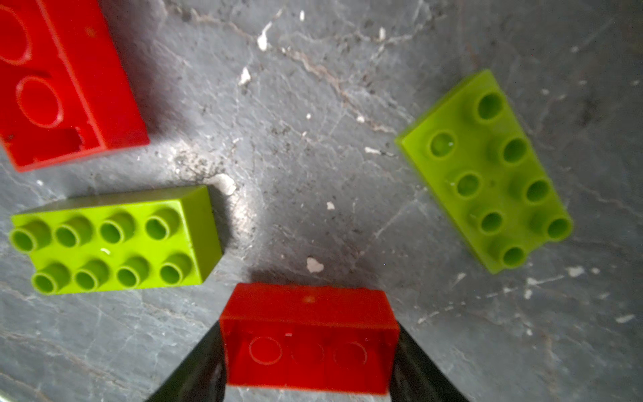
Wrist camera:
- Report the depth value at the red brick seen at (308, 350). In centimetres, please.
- That's 8.2 centimetres.
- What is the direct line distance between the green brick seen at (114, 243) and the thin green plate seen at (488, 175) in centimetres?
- Close to 13.0 centimetres.
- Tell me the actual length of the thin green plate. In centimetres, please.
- Estimated 6.3 centimetres.
